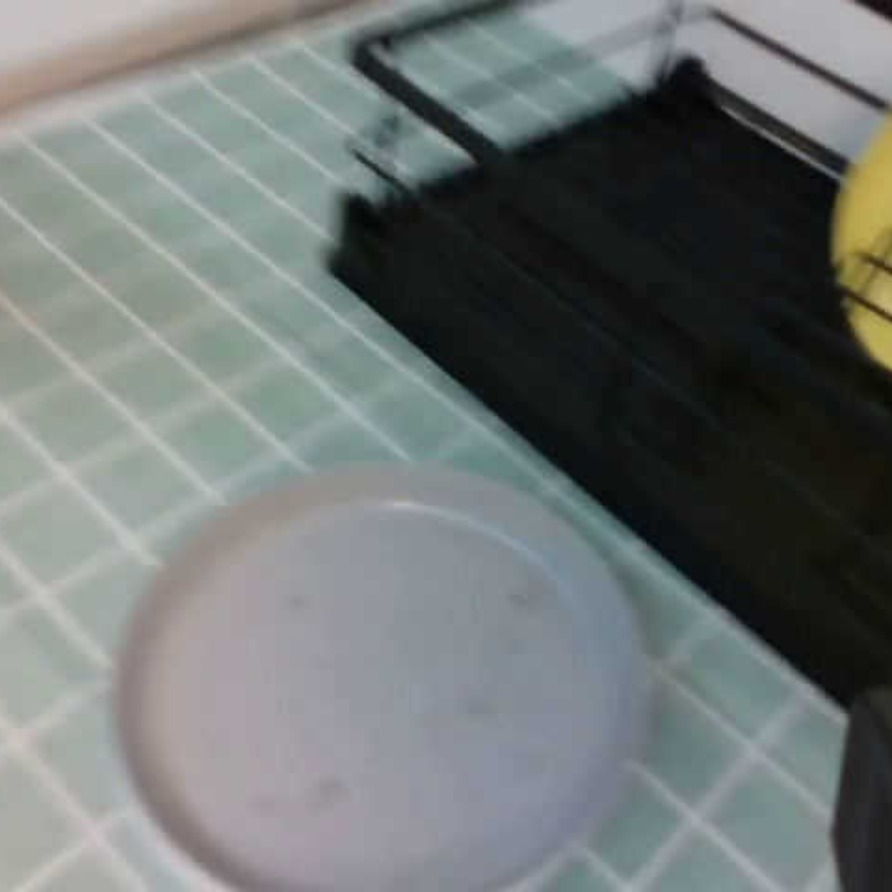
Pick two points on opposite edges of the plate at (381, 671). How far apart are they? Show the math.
Physical size ≈ 19.6 cm
Edges: (119, 679), (643, 679)
Apparent size = 643 - 119 = 524 px
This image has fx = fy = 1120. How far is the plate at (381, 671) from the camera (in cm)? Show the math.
Distance from the camera = focal length × physical size / apparent size = 1120 × 19.6 / 524 = 41.9 cm
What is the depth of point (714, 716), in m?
0.446
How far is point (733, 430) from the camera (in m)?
0.524
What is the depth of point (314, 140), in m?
0.655
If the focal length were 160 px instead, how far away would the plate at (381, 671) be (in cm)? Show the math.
Distance from the camera = focal length × physical size / apparent size = 160 × 19.6 / 524 = 6.0 cm
